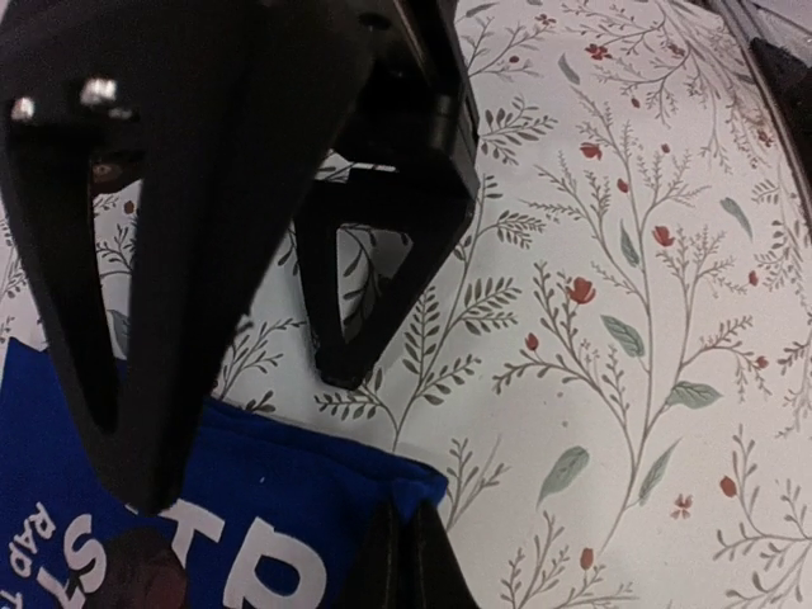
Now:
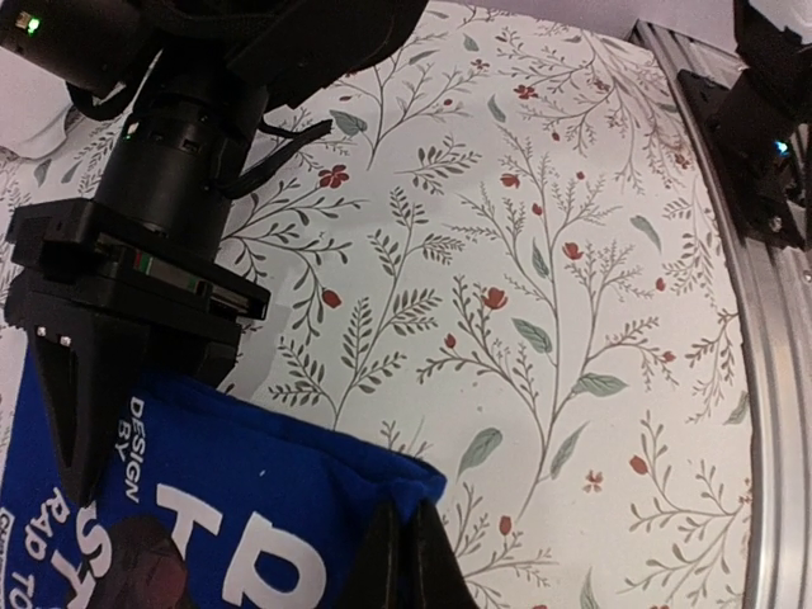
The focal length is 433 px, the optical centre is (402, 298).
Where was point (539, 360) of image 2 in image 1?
[631, 366]
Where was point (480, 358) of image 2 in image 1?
[565, 363]
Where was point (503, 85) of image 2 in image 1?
[572, 43]
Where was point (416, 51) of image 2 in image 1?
[473, 4]
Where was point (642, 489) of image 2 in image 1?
[730, 513]
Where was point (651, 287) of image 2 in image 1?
[744, 281]
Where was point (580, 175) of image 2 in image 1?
[665, 148]
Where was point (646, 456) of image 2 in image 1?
[736, 476]
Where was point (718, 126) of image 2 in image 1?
[800, 102]
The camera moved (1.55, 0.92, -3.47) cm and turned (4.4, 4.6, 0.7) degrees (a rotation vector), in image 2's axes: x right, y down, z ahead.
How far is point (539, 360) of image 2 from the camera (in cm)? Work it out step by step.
In image 1: (631, 366)
Lens distortion: too large to triangulate
Depth ≈ 19.6 cm
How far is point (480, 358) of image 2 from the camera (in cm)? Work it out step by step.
In image 1: (565, 363)
Lens distortion: too large to triangulate
Depth ≈ 19.6 cm
